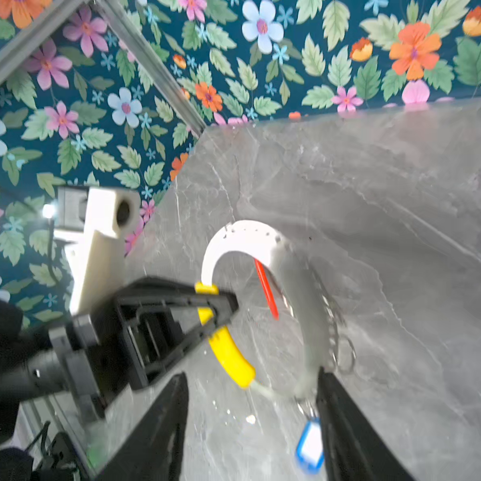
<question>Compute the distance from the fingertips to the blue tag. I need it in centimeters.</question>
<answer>approx. 2.6 cm</answer>
